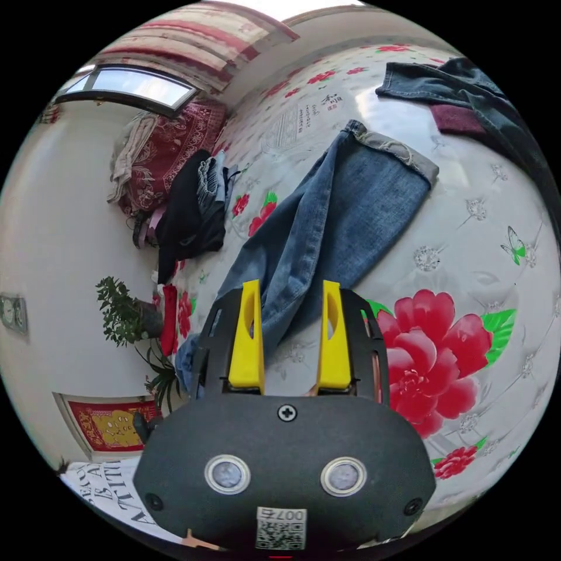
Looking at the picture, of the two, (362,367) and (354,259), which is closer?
(362,367)

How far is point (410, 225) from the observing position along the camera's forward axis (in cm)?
15.9

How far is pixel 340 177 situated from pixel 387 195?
0.252 ft

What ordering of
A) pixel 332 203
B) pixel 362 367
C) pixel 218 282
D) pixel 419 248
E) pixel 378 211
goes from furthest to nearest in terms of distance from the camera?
1. pixel 218 282
2. pixel 332 203
3. pixel 378 211
4. pixel 419 248
5. pixel 362 367

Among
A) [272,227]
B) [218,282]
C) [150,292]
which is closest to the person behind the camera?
[272,227]

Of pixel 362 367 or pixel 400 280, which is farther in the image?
pixel 400 280

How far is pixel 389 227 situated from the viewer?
17.3 centimetres

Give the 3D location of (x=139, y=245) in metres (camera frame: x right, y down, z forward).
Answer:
(-0.986, -0.290, 0.861)

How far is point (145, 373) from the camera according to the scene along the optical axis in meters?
0.823

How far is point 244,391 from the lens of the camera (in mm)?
60

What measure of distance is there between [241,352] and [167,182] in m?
1.024

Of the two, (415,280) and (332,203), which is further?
(332,203)

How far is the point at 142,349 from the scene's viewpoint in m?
0.858

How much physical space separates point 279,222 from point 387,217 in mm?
165

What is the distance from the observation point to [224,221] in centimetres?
46.3

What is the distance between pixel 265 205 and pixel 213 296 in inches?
11.05

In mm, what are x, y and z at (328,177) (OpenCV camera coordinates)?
(67, -158, 203)

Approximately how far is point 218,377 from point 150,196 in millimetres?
1059

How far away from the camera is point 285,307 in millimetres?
222

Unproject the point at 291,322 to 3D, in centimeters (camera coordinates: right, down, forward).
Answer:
(1.5, 5.4, 25.2)

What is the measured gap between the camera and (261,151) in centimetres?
41.1

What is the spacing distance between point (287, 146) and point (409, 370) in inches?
20.10

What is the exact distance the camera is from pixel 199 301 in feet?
1.645
